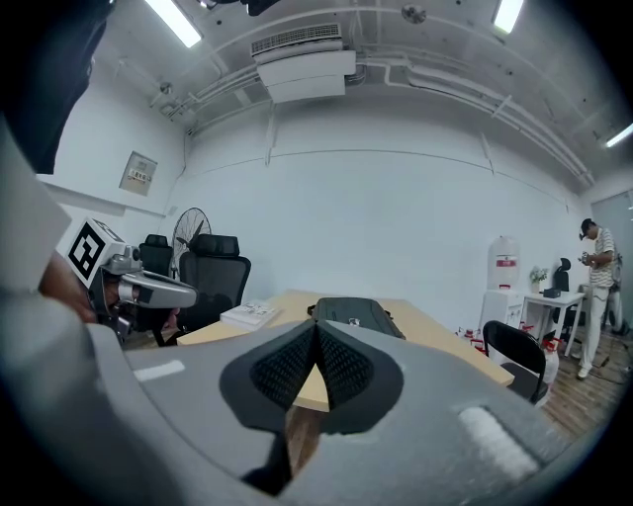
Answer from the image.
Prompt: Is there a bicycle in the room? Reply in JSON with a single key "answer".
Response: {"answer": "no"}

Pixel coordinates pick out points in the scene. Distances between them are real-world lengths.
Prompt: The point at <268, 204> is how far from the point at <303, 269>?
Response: Approx. 0.71m

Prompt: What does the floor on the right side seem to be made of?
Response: Wood or wood-look planks

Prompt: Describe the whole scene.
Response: A wide fisheye view shows a white-walled room with exposed ceiling pipes and an air conditioning unit, seen from behind a gripper with dark ridged fingers. A light wooden table holds a dark case and a white box or book, with black office chairs and a standing fan to the left. On the right, a person in a cap stands near a white table and a large water bottle.

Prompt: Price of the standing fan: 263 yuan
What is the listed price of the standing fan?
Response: The standing fan is listed at 263 yuan.

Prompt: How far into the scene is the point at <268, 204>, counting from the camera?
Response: Approx. 1.38m

